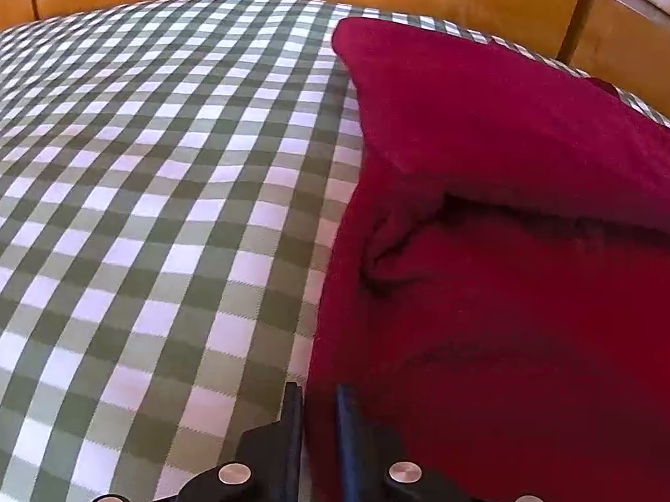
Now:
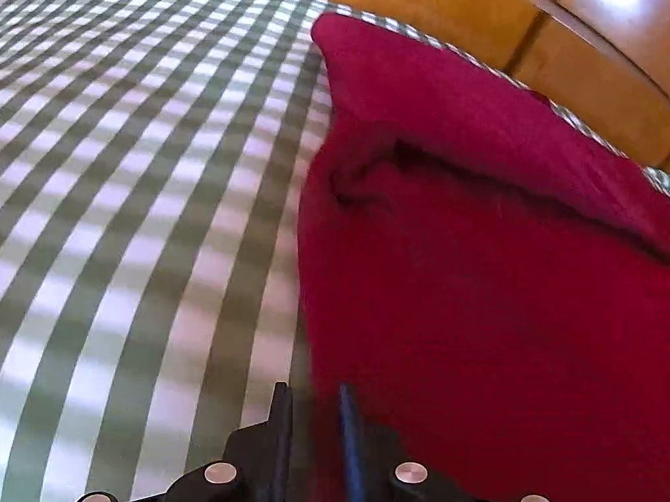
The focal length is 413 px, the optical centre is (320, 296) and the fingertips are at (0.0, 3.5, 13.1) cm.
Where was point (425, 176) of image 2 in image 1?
[480, 229]
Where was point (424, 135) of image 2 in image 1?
[477, 177]
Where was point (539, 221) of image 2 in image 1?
[613, 253]
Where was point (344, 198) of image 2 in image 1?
[378, 286]
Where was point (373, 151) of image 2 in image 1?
[414, 215]
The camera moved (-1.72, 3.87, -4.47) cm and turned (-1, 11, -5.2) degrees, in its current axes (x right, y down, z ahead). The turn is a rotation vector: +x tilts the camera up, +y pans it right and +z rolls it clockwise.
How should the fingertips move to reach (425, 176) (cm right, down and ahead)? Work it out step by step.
Same point in image 1: (480, 229)
Lens distortion: too large to triangulate
Estimated depth ≈ 23.0 cm
Right of the camera ≈ 6.2 cm
Down from the camera ≈ -7.1 cm
Offset = (right, down, depth) - fingertips = (6.2, -7.1, 23.0) - (0.0, 3.5, 13.1) = (6.2, -10.6, 9.9) cm
Is that point where the fingertips would close? no
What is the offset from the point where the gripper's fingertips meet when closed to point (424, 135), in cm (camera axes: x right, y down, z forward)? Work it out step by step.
Same point in image 1: (477, 177)
Lens distortion: too large to triangulate
Estimated depth ≈ 24.0 cm
Right of the camera ≈ 6.5 cm
Down from the camera ≈ -10.1 cm
Offset = (right, down, depth) - fingertips = (6.5, -10.1, 24.0) - (0.0, 3.5, 13.1) = (6.5, -13.6, 10.9) cm
Is that point where the fingertips would close? no
